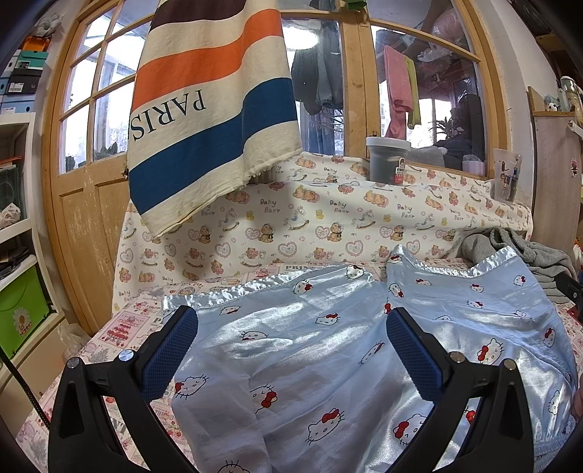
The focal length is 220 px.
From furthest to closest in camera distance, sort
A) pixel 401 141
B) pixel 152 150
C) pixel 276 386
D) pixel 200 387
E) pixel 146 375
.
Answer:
pixel 401 141
pixel 152 150
pixel 276 386
pixel 200 387
pixel 146 375

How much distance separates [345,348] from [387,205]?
0.283m

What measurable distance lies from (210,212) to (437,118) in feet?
6.003

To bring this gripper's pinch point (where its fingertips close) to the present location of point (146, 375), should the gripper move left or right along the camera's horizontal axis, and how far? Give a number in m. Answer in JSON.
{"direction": "left", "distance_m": 0.049}

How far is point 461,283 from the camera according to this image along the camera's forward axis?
0.305 m

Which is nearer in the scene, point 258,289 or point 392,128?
point 258,289

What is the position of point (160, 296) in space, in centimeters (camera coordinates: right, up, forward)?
(-20.5, -8.7, 30.6)

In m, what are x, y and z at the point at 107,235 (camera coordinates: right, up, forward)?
(-0.681, 0.023, 0.631)

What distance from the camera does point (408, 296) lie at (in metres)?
0.285

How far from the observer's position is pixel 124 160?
1.764 ft

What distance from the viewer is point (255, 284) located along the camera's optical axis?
0.335m

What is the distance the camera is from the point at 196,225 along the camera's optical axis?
1.395ft

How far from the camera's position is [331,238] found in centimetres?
42.1

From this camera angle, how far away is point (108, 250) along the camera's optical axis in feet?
2.127

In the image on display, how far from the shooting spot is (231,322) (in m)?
0.229

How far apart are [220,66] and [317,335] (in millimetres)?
390

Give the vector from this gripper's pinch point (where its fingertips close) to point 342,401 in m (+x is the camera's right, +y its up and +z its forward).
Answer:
(0.040, -0.085, 0.003)

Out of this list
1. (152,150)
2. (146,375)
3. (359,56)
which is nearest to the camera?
(146,375)

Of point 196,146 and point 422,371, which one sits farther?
point 196,146

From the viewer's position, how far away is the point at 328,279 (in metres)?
0.325

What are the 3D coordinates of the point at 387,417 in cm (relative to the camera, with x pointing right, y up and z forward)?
(6.8, -12.3, 10.9)

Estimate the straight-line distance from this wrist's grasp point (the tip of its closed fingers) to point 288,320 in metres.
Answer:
0.128

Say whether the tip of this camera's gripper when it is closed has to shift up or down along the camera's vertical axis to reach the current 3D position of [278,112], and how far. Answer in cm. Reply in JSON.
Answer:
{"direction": "up", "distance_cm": 19.6}

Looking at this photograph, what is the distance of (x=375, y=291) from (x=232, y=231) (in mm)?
276

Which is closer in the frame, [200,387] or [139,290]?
[200,387]

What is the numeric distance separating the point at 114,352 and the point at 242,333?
0.164m

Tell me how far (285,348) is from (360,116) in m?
0.550
